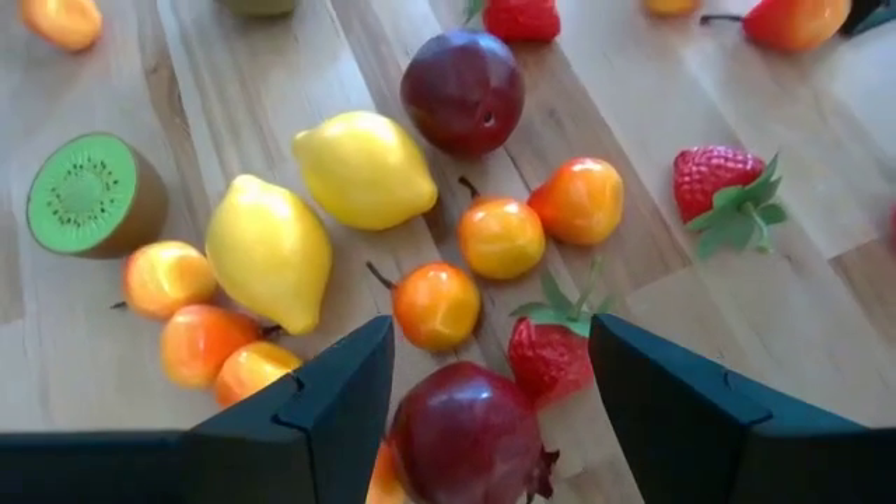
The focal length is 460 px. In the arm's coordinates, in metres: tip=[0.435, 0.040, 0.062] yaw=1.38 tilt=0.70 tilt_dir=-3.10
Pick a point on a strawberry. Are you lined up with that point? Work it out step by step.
Strawberry: pixel (550, 354)
Going straight down, the gripper lands at: (514, 349)
Error right in the picture: about 0.012 m
Error up in the picture: about -0.002 m
Picture right, in the arm's axes = (cos(yaw), sin(yaw)) = (cos(1.38), sin(1.38)) = (0.190, 0.982)
Picture up, in the arm's axes = (-sin(yaw), cos(yaw)) = (-0.982, 0.190)
Move = error right * picture right + error up * picture up = 0.012 * (0.190, 0.982) + (-0.002) * (-0.982, 0.190) = (0.004, 0.011) m
Goal = tip + move = (0.435, 0.040) + (0.004, 0.011) = (0.439, 0.051) m
Distance to move = sqrt(0.004^2 + 0.011^2) = 0.012 m
Lined up (within 0.02 m)? 0.012 < 0.02, so yes
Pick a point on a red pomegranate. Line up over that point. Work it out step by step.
Red pomegranate: pixel (466, 440)
Going straight down, the gripper lands at: (514, 349)
Error right in the picture: about -0.013 m
Error up in the picture: about -0.026 m
Picture right, in the arm's axes = (cos(yaw), sin(yaw)) = (cos(1.38), sin(1.38)) = (0.190, 0.982)
Picture up, in the arm's axes = (-sin(yaw), cos(yaw)) = (-0.982, 0.190)
Move = error right * picture right + error up * picture up = -0.013 * (0.190, 0.982) + (-0.026) * (-0.982, 0.190) = (0.023, -0.018) m
Goal = tip + move = (0.435, 0.040) + (0.023, -0.018) = (0.458, 0.022) m
Distance to move = sqrt(0.023^2 + (-0.018)^2) = 0.029 m
Lined up before moving (within 0.02 m)? 0.029 >= 0.02, so no
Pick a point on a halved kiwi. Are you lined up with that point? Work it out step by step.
Halved kiwi: pixel (86, 195)
Going straight down, the gripper lands at: (514, 349)
Error right in the picture: about -0.164 m
Error up in the picture: about 0.060 m
Picture right, in the arm's axes = (cos(yaw), sin(yaw)) = (cos(1.38), sin(1.38)) = (0.190, 0.982)
Picture up, in the arm's axes = (-sin(yaw), cos(yaw)) = (-0.982, 0.190)
Move = error right * picture right + error up * picture up = -0.164 * (0.190, 0.982) + 0.060 * (-0.982, 0.190) = (-0.090, -0.150) m
Goal = tip + move = (0.435, 0.040) + (-0.090, -0.150) = (0.345, -0.110) m
Distance to move = sqrt((-0.090)^2 + (-0.150)^2) = 0.175 m
Lined up (within 0.02 m)? 0.175 >= 0.02, so no
